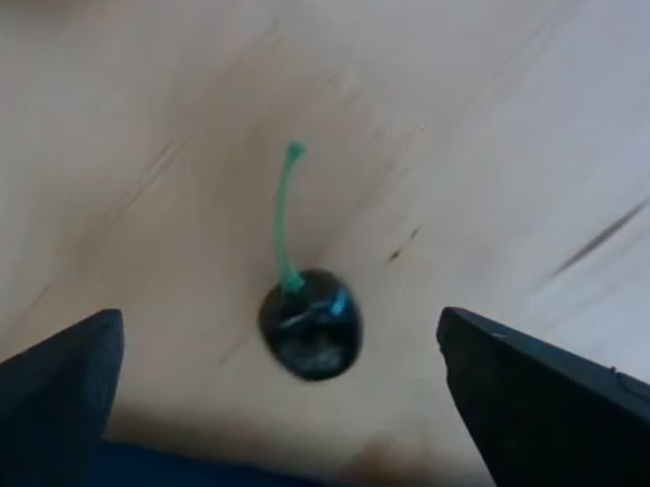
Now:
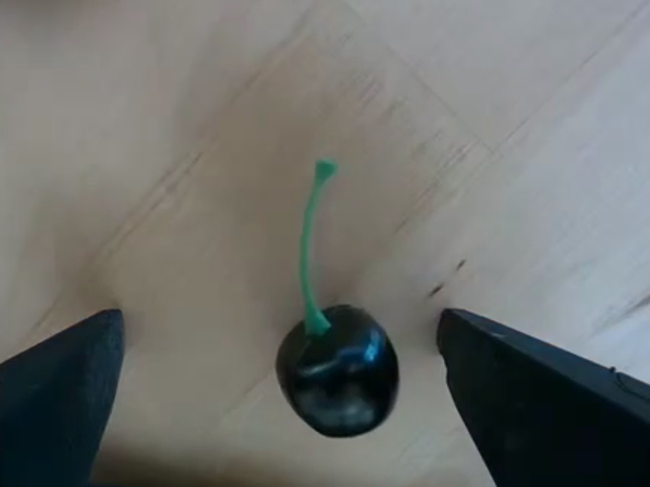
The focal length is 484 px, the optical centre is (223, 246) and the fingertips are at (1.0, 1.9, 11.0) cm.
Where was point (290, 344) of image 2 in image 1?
[270, 301]
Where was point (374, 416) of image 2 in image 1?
[342, 361]
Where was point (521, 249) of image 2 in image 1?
[465, 219]
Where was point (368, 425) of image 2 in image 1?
[337, 369]
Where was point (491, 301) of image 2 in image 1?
[442, 264]
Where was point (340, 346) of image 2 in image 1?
[312, 300]
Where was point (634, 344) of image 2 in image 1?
[561, 303]
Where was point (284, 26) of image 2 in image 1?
[257, 27]
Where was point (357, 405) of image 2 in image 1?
[326, 352]
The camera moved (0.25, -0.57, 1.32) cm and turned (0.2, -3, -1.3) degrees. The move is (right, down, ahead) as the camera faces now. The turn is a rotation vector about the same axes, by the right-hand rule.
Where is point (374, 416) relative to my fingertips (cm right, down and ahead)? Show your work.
Match in image 1: (342, 361)
Lens distortion: small
Corrected for the turn = (342, 361) rotated by (-0.2, 3, 1.3) degrees = (367, 367)
Disparity in y = 367 - 416 = -49 px
Pixels from centre = 367 - 246 = 121 px
Depth = (focal length * move down - pixels from centre * move ahead) / disparity = (484 * (-0.57) - 121 * 1.32) / (-49) = (-275.88 - 159.72) / (-49) = -435.6 / (-49) = 8.9 cm
Right of the camera = (x - centre x) * depth / focal length = (374 - 223) * 8.9 / 484 = 2.8 cm
Down from the camera = (y - centre y) * depth / focal length = (416 - 246) * 8.9 / 484 = 3.1 cm
From the fingertips = (right, down, depth) - fingertips = (2.8, 3.1, 8.9) - (1.0, 1.9, 11.0) = (1.8, 1.2, -2.1) cm
If I closed now, would that point be between the fingertips? yes
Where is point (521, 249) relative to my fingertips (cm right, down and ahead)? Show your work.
Match in image 1: (465, 219)
Lens distortion: small
Corrected for the turn = (465, 219) rotated by (-0.2, 3, 1.3) degrees = (498, 226)
Disparity in x = 498 - 521 = -23 px
Pixels from centre = 498 - 223 = 275 px
Depth = (focal length * move right - pixels from centre * move ahead) / disparity = (484 * 0.25 - 275 * 1.32) / (-23) = (121 - 363) / (-23) = -242 / (-23) = 10.5 cm
Right of the camera = (x - centre x) * depth / focal length = (521 - 223) * 10.5 / 484 = 6.5 cm
Down from the camera = (y - centre y) * depth / focal length = (249 - 246) * 10.5 / 484 = 0.1 cm
From the fingertips = (right, down, depth) - fingertips = (6.5, 0.1, 10.5) - (1.0, 1.9, 11.0) = (5.5, -1.8, -0.5) cm
If I closed now, would that point be between the fingertips? no
